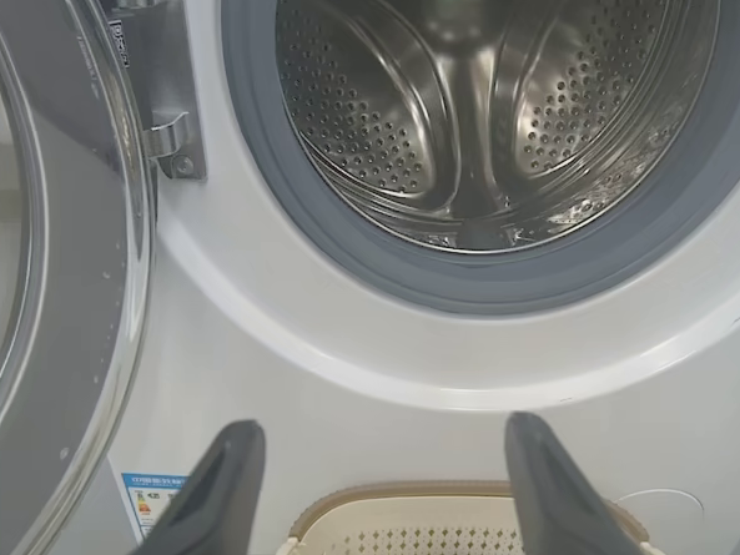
**Compare the depth of pixel column 407, row 483 and pixel column 678, row 364. Which is farther?**
pixel column 407, row 483

**What's the distance to pixel column 627, row 273 from the camera position?**
around 41 cm

**Pixel column 325, row 428 is how far from the camera?**
around 47 cm

**Can you tell how far pixel column 462, row 388 is from the camera?**
around 46 cm

**For my depth test, please say which of pixel column 459, row 373 and pixel column 182, row 66 is the farther object.**
pixel column 459, row 373

**Say how far pixel column 407, row 483 is from pixel column 462, row 388.**
around 10 cm

